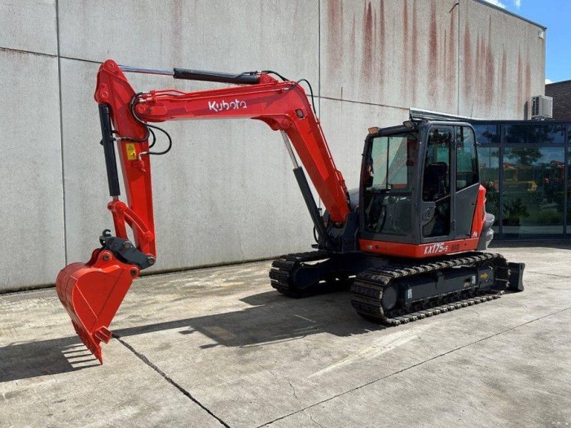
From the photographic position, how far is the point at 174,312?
21.6ft

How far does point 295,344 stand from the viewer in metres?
5.22

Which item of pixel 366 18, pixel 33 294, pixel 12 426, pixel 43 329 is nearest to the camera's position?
pixel 12 426

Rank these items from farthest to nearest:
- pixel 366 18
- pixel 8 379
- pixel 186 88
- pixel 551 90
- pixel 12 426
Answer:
pixel 551 90 → pixel 366 18 → pixel 186 88 → pixel 8 379 → pixel 12 426

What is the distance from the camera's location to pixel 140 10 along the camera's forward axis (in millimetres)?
8774

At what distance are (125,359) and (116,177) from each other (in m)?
1.80

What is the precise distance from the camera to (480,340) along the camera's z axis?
5.31 m

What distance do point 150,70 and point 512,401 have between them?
444 cm

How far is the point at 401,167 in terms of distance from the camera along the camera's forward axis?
634 centimetres

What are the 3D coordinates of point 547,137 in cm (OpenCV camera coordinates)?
(718, -209, 1344)

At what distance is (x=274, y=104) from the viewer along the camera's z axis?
5829 mm

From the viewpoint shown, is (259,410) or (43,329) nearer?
(259,410)

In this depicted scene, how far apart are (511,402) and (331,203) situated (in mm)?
3517

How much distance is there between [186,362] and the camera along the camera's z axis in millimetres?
4707

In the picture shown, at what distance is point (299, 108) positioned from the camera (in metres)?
6.07

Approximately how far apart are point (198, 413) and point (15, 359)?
2.36 metres

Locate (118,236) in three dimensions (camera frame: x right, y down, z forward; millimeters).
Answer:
(-1660, 223, 4852)

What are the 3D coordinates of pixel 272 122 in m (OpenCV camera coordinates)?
(-0.16, -1.13, 6.05)

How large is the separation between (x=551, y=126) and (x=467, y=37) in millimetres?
3603

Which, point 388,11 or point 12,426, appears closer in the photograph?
point 12,426

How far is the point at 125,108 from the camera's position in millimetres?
4854

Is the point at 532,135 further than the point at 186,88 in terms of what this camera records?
Yes

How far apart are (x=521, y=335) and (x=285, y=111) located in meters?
3.73
